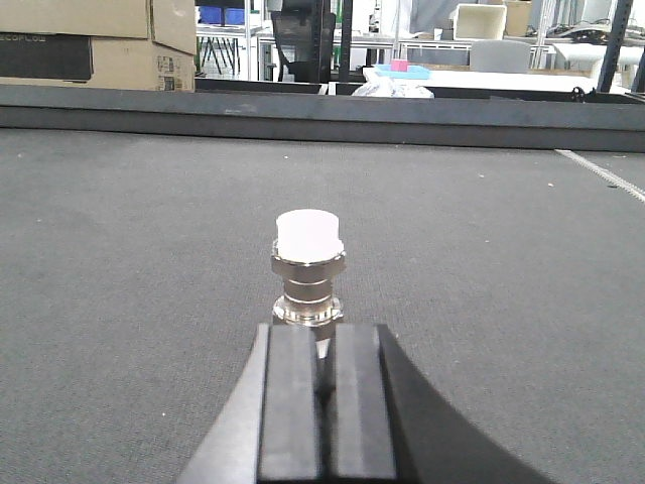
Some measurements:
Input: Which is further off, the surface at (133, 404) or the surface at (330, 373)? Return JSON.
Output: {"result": "surface at (133, 404)"}
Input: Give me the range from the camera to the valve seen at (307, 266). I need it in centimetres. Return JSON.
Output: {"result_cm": 29.9}
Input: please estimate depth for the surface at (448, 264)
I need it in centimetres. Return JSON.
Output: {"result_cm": 47.5}
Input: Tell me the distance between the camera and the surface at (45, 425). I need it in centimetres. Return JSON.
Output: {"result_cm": 28.1}
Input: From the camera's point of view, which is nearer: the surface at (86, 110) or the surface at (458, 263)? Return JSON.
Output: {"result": "surface at (458, 263)"}
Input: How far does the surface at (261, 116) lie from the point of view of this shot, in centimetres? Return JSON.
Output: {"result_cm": 87.5}
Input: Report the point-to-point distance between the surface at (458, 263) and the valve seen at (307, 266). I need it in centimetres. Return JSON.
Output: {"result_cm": 22.7}
